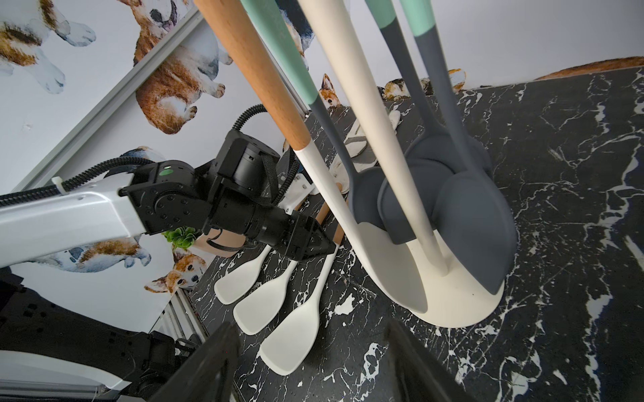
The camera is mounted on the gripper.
- Along the approach axis only, how far from the fingertips to the white spatula near (287,345)? Use inches. No need to be exact. Don't use digits.
- seven inches
- Calculate the tool-frame translation, excluding approach, that aligns the gripper with the white spatula near (287,345). Use inches. No need to be exact. Don't use digits.
- left by two inches / down by eleven inches
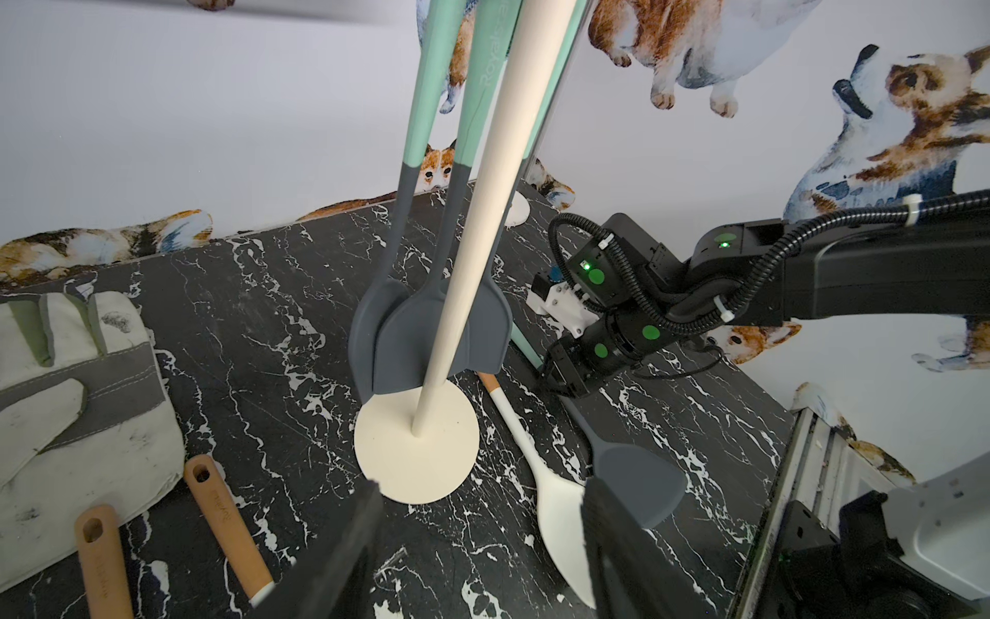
- Along the approach axis only, how far from the fingertips to the spatula near (386,293)? Use inches. No need to be exact. Don't use digits.
- seven inches
- Calculate the tool-frame translation, excluding approach, that aligns the gripper with the wooden handle near (98,536). Use inches. No need to be exact. Don't use digits.
- left by twelve inches / down by seven inches
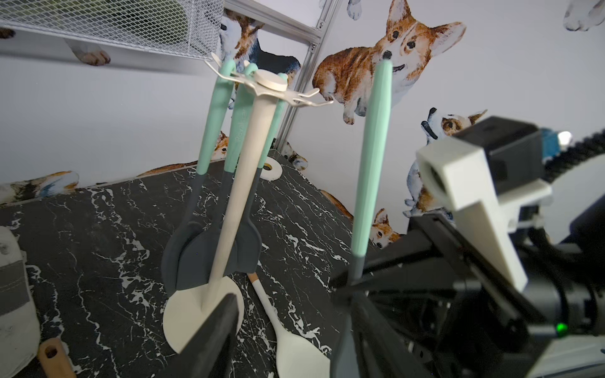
- Along the approach axis only, how far from the fingertips to the wooden handle near (53,358)? Use inches. No need to be exact. Don't use digits.
- three inches
- Calculate the tool-frame translation, excluding approach, that aligns the gripper with the wooden handle near (53,358). Use inches. No need to be exact. Don't use digits.
- left by twelve inches / down by nine inches
